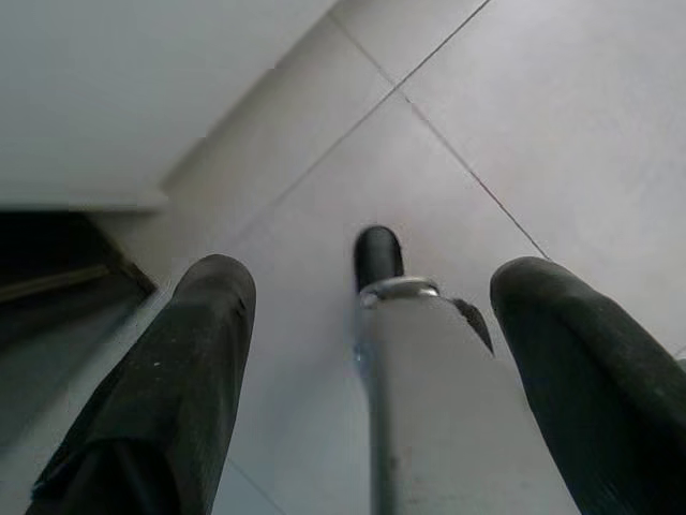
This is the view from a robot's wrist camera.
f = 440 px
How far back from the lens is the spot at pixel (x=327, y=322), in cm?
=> Depth: 64.5 centimeters.
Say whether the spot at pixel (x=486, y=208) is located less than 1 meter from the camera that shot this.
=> yes
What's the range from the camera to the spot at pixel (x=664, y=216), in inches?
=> Approximately 23.0 inches.
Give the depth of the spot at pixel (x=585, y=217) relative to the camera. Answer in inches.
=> 23.4 inches.
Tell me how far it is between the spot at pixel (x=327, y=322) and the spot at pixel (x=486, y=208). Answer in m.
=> Straight line: 0.278 meters.
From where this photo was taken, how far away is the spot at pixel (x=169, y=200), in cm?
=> 65.1 centimeters.
